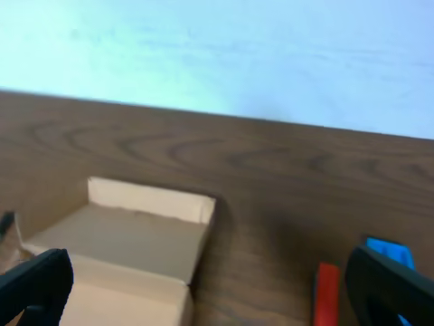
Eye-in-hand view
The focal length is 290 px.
> In this image, how far are the gripper's fingertips from the box at (140,243)? A rough figure will do.
about 11 in
